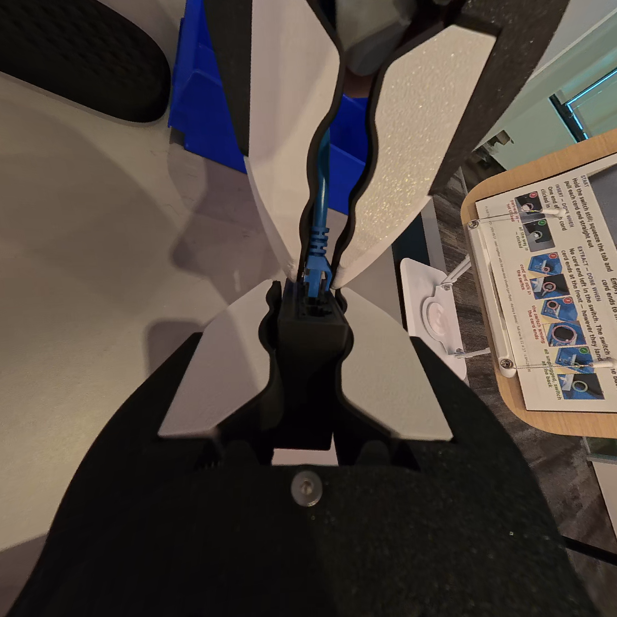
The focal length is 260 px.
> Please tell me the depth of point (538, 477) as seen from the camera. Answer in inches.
Roughly 79.6 in.
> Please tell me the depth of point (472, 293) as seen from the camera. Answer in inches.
Roughly 88.6 in.
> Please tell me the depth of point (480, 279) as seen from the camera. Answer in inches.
Roughly 13.6 in.
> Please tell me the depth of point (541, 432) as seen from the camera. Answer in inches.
Roughly 89.4 in.
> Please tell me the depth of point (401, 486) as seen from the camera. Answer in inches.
Roughly 1.9 in.
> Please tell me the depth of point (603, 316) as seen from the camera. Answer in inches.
Roughly 11.0 in.
